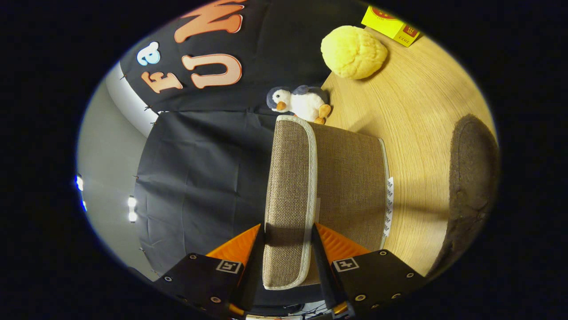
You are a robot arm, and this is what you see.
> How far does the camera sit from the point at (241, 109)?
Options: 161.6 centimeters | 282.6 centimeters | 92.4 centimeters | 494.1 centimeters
92.4 centimeters
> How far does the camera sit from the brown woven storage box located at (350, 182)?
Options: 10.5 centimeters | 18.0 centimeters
18.0 centimeters
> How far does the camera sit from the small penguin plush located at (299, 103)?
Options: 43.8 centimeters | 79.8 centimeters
43.8 centimeters
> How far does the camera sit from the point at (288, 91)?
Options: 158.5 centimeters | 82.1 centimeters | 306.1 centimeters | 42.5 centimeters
42.5 centimeters
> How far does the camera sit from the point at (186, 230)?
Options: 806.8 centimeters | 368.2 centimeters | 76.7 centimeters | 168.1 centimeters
76.7 centimeters
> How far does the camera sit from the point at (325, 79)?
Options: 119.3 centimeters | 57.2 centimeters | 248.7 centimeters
57.2 centimeters
